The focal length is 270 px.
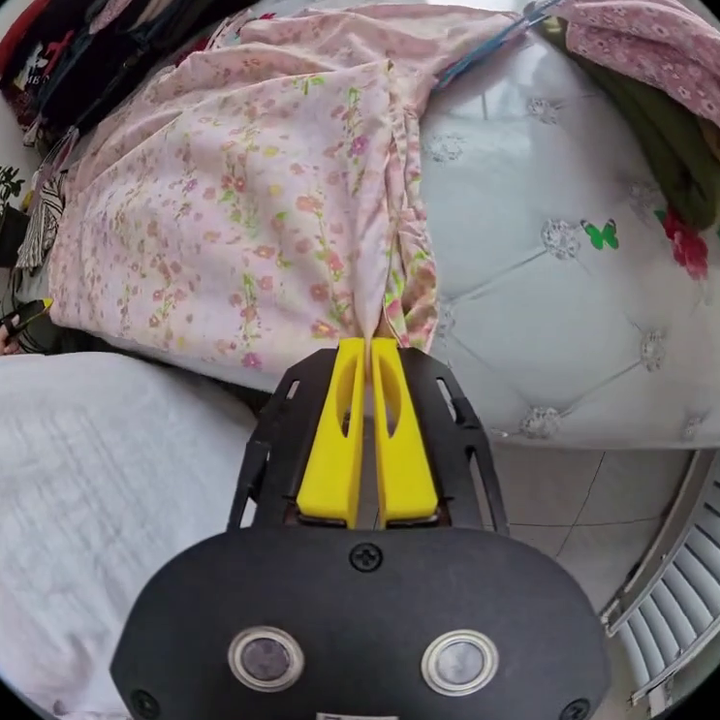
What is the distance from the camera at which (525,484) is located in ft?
2.88

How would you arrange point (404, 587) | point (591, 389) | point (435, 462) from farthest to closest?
point (591, 389) → point (435, 462) → point (404, 587)

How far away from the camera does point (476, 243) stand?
0.561ft

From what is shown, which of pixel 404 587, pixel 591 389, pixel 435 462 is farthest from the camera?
pixel 591 389

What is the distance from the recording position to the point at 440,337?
18.3cm

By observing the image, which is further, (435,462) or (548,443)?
(548,443)

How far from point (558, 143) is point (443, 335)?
0.664 ft

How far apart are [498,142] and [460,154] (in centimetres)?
3.7

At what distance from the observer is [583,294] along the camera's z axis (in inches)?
6.10

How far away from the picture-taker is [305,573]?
1.69 inches

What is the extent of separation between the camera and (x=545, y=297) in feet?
0.53

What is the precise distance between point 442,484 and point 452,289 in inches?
5.67

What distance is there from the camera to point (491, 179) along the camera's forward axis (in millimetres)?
165

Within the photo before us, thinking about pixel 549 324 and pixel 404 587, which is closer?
pixel 404 587

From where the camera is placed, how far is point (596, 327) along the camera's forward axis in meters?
0.15

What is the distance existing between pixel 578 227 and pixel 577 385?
11.9 cm

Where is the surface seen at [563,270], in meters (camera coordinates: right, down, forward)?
(0.147, -0.062, 0.157)

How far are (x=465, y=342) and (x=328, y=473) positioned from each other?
14.1cm

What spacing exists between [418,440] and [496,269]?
14.9cm

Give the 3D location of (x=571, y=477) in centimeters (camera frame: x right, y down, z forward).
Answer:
(83.3, 47.2, 83.1)

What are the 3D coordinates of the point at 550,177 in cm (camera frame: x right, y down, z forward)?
(15.3, -14.1, 15.4)

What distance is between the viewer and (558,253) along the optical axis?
15.8cm

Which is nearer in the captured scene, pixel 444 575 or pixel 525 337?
pixel 444 575
